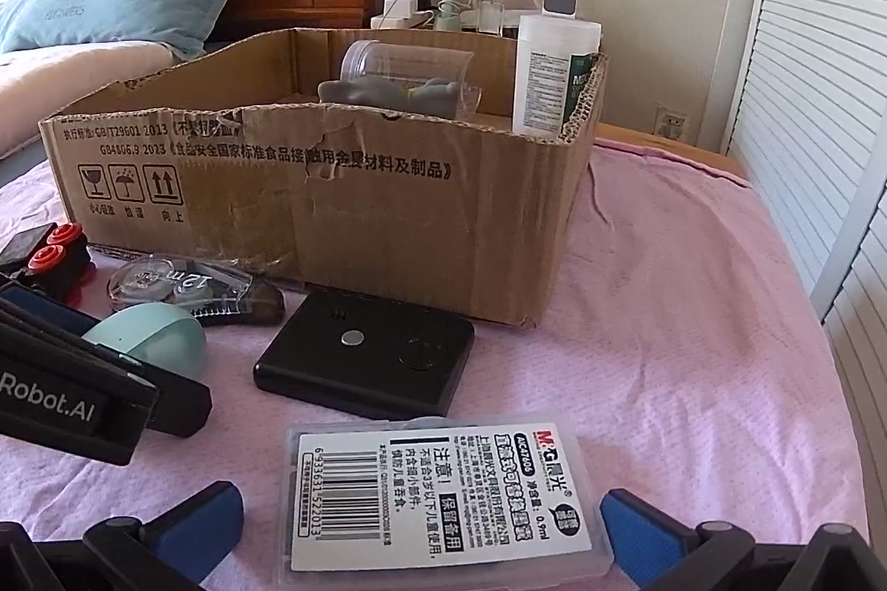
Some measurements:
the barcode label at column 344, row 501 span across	0.018 metres.
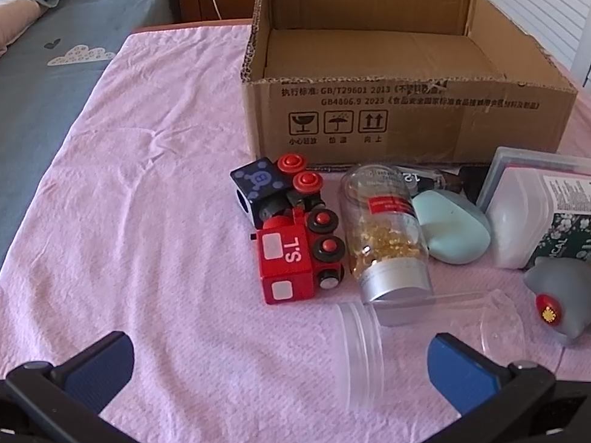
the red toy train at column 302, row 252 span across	0.051 metres.
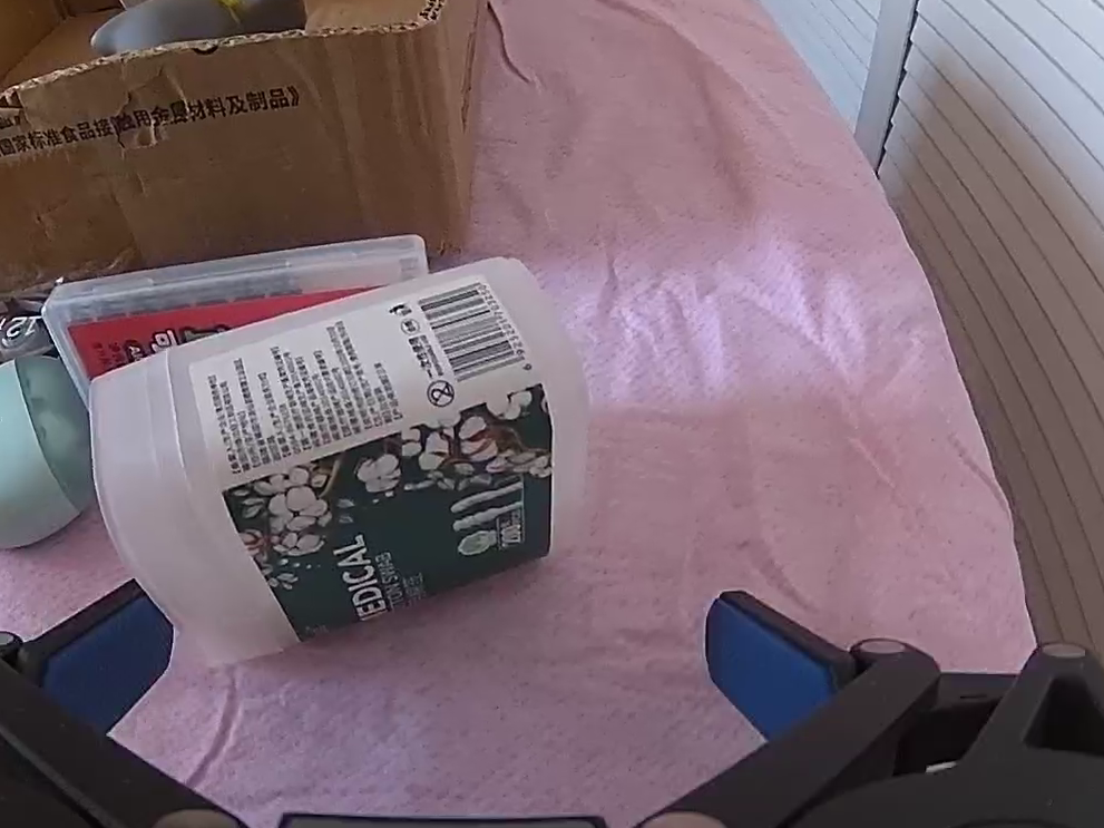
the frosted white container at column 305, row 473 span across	0.059 metres.
